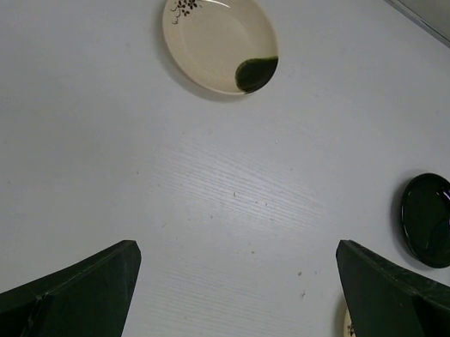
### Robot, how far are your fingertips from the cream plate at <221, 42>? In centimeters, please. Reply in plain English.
The distance separating the cream plate at <221, 42> from the fingertips is 35.4 cm.

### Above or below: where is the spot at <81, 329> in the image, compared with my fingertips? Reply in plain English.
In the image, the spot at <81, 329> is below the fingertips.

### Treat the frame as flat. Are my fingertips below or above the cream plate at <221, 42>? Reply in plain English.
The fingertips appear below the cream plate at <221, 42> in the frame.

